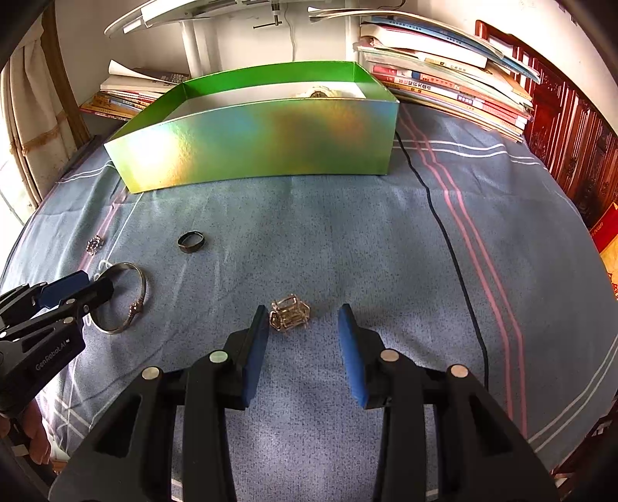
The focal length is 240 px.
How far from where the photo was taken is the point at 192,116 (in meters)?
0.150

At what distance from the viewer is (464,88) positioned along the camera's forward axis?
0.771 feet

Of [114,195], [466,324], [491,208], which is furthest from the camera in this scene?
[114,195]

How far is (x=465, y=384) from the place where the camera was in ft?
0.183

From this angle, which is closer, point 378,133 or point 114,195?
point 378,133

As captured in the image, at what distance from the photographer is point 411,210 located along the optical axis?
17.5cm

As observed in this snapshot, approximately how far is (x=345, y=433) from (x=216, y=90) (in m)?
0.428

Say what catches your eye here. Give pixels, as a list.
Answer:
- dark wooden cabinet (572, 155)

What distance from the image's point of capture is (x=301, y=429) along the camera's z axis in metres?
0.093

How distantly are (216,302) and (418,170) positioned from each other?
211 mm

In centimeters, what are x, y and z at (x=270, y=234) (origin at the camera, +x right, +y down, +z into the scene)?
(-2.4, -1.2, 16.8)

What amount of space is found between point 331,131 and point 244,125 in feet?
0.224

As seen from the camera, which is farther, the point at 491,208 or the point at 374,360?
the point at 491,208

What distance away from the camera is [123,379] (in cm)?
10.4

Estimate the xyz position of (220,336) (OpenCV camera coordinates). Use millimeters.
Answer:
(-49, 49, 125)

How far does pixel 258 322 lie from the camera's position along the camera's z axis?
10.3 centimetres

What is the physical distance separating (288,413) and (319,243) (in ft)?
0.355

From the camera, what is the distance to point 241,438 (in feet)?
0.295
